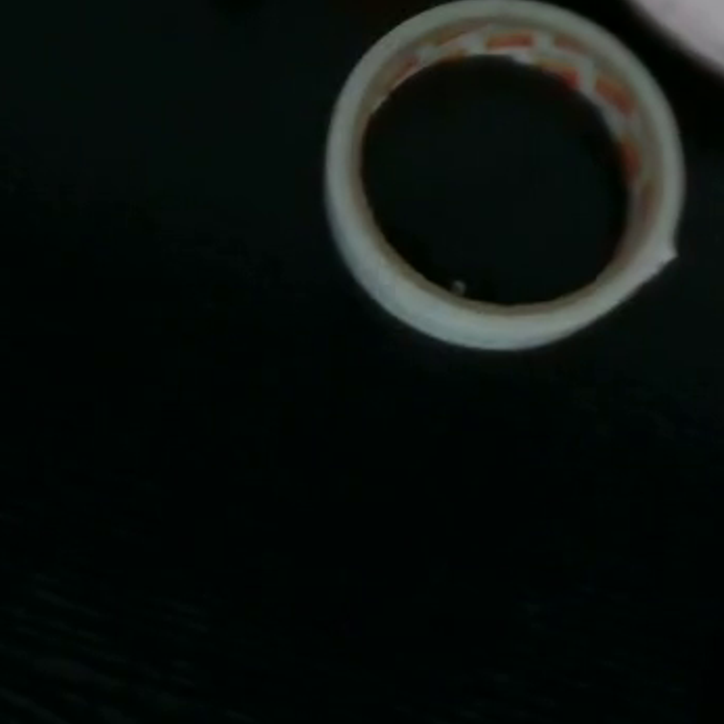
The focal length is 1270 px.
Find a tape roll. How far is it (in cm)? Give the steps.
Position in the image: (530, 32)
Edge pixels: (327, 173), (683, 173)
Span in pixels = 683 - 327 = 356 px
Real span ~ 9.6 cm
Distance = focal length * real span / span in pixels = 1270 * 9.6 / 356 = 34.2 cm
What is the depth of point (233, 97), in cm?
35.7
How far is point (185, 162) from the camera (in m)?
0.351
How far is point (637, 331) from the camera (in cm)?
35.1
